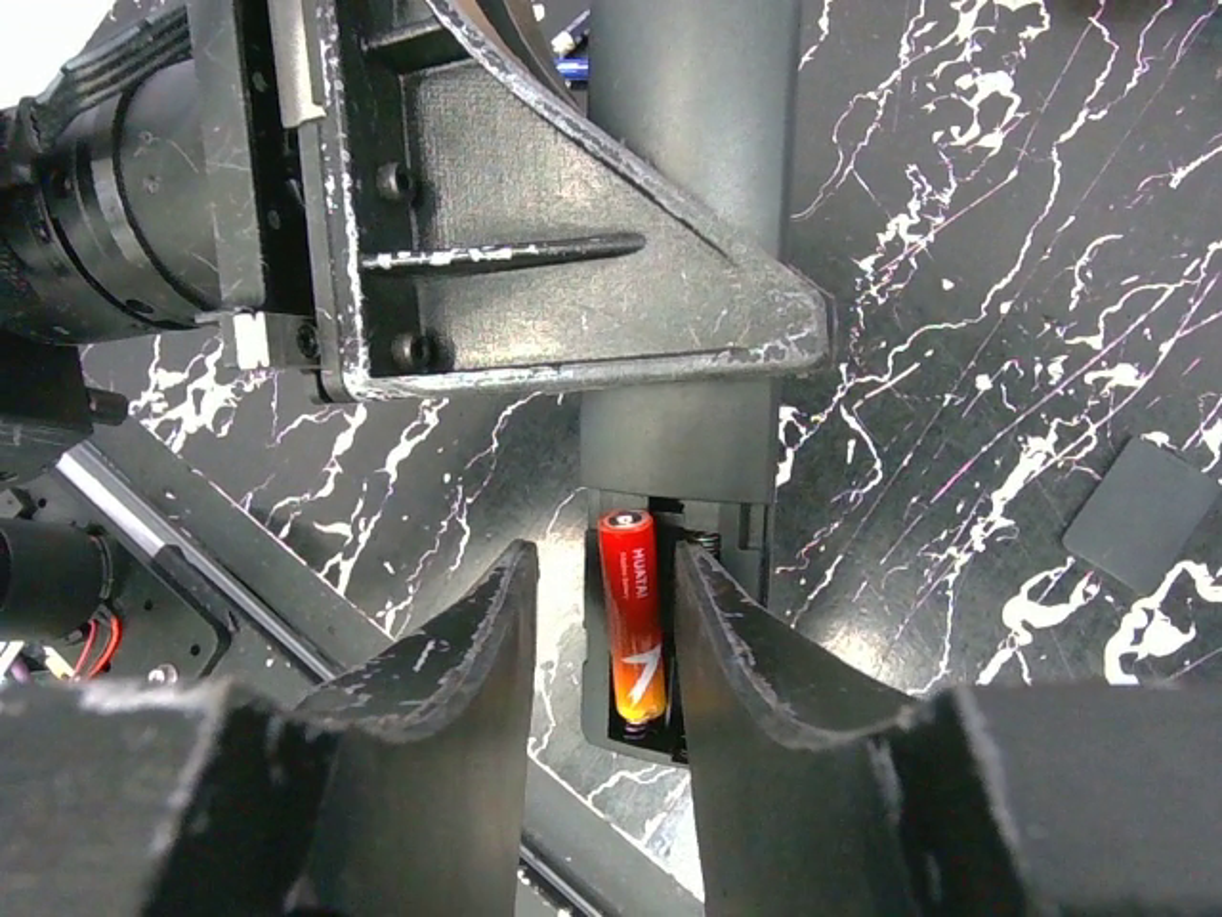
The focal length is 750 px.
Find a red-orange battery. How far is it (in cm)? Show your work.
Location: (625, 530)
Opposite edges: (625, 510), (640, 725)
Size in pixels = sqrt((640 - 625)^2 + (725 - 510)^2) = 216 px
Real size: about 4.3 cm
Distance from the camera = focal length * real size / size in pixels = 750 * 4.3 / 216 = 14.9 cm
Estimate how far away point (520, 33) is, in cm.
15.8
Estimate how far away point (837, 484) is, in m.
0.337
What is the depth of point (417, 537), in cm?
38.1
